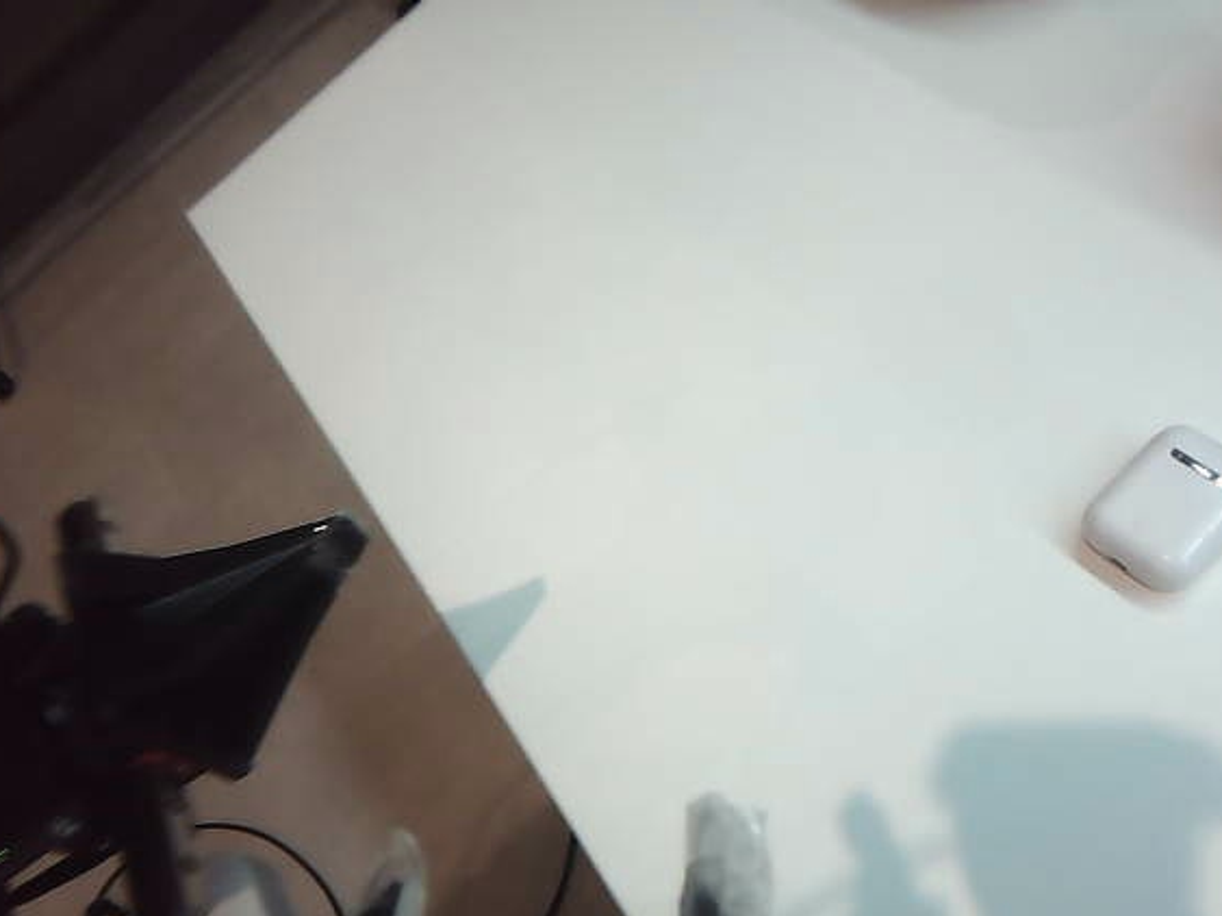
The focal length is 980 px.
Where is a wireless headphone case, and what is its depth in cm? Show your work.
Location: (1173, 506)
Edges: (1128, 462), (1221, 556)
Size in the image = sqrt((1221 - 1128)^2 + (556 - 462)^2) = 132 px
True size: about 4.4 cm
Distance from the camera = focal length * true size / size in the image = 980 * 4.4 / 132 = 32.7 cm
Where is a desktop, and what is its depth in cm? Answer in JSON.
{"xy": [804, 326], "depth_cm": 46.2}
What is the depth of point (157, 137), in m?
2.461
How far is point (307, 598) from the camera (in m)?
0.313
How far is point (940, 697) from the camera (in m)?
0.363
